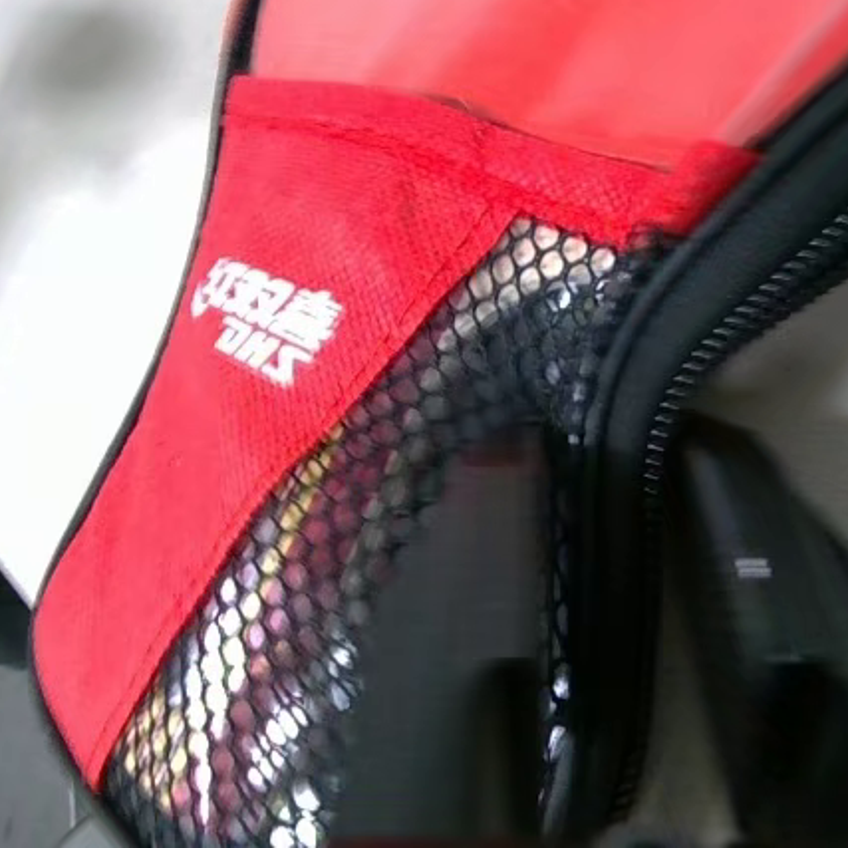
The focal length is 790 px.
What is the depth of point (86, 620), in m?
0.12
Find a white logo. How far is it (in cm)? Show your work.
Position in the image: (279, 322)
Opposite edges: (237, 361), (283, 278)
Size in the image = √((283 - 237)² + (361 - 278)²) = 95 px
Physical size ≈ 1.5 cm
Distance from the camera = focal length · physical size / size in the image = 790 · 1.5 / 95 = 12.5 cm
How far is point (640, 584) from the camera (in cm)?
8.4
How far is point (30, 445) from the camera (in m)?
0.21
